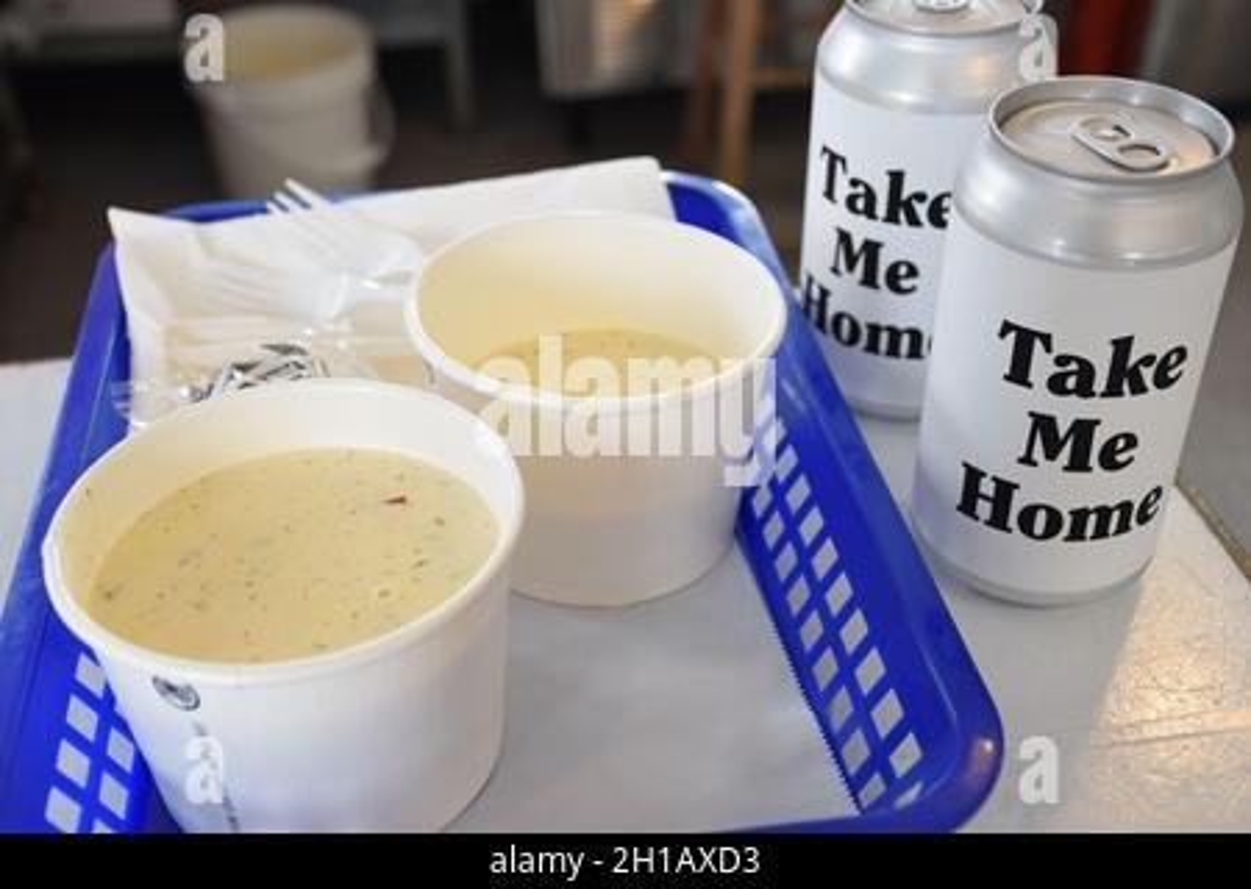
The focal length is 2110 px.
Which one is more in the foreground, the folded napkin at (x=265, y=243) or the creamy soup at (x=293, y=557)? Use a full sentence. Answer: Between the creamy soup at (x=293, y=557) and the folded napkin at (x=265, y=243), the nearer to the camera turns out to be the creamy soup.
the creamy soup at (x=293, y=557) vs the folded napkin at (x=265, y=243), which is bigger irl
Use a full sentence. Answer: Measured along its longest side, the larger of the creamy soup at (x=293, y=557) and the folded napkin at (x=265, y=243) is the folded napkin.
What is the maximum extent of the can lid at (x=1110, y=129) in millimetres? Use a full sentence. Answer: Measured along its longest side, the can lid at (x=1110, y=129) is about 53 mm.
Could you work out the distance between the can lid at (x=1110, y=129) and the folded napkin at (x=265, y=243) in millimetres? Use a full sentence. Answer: From the can lid at (x=1110, y=129) to the folded napkin at (x=265, y=243) it is 266 mm.
